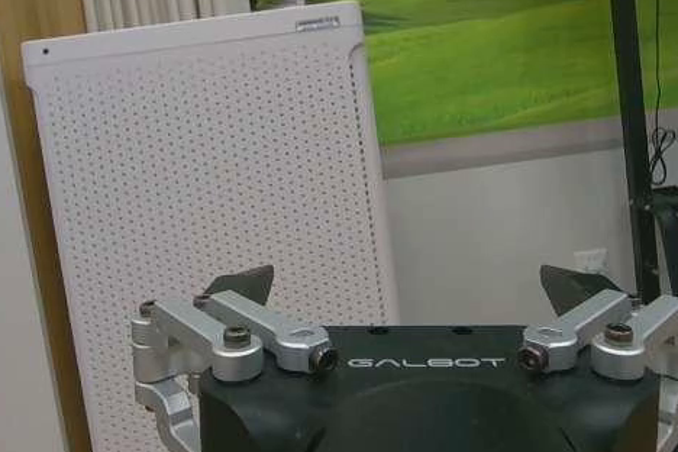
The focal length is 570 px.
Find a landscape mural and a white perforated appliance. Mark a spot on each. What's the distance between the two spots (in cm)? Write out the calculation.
Landscape mural: pixel (490, 29), depth ≈ 143.2 cm
White perforated appliance: pixel (210, 148), depth ≈ 92.4 cm
Difference across the image ≈ 62.7 cm
Depth difference = 143.2 - 92.4 = 50.8 cm
Total distance = √(difference across the image² + depth difference²) = √(62.7² + 50.8²) = 80.7 cm
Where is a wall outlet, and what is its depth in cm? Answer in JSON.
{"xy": [590, 261], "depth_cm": 147.2}
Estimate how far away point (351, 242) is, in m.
0.941
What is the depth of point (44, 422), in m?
0.982
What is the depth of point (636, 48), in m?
1.301
